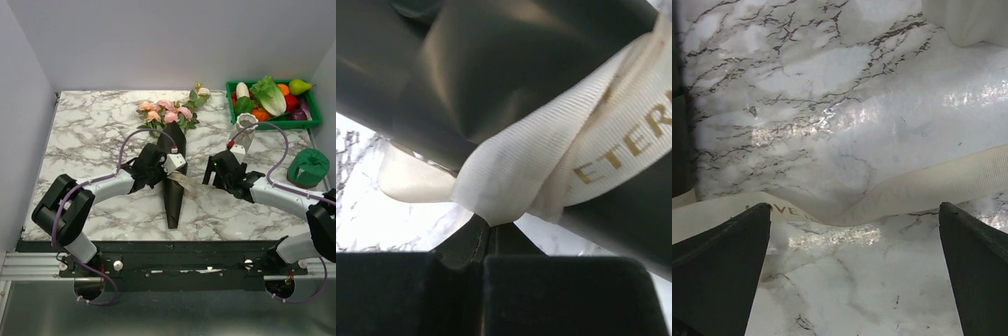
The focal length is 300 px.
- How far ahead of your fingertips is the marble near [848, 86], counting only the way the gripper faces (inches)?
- roughly 3.1 inches
